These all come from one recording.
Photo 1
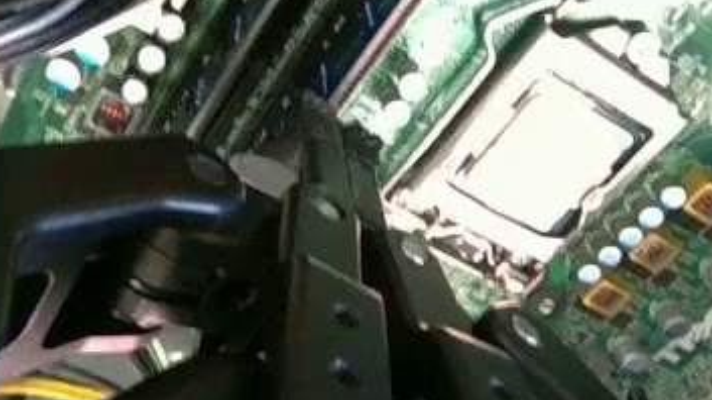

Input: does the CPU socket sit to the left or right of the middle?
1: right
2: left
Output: 1
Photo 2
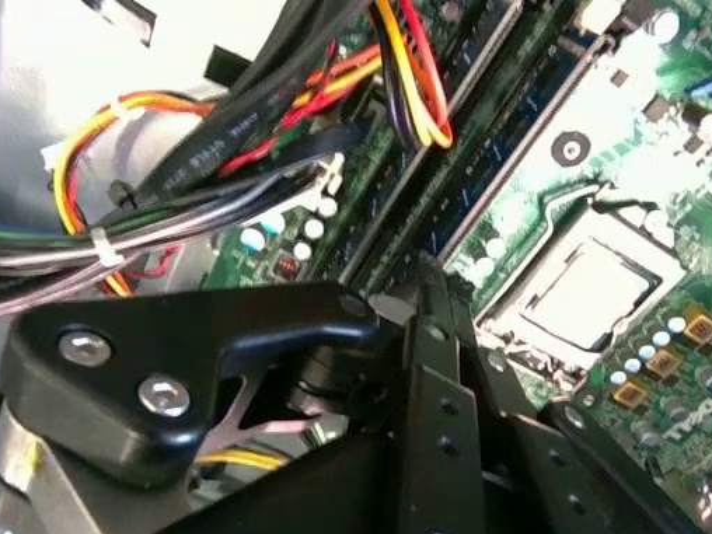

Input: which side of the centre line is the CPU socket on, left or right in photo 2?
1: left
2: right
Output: 2
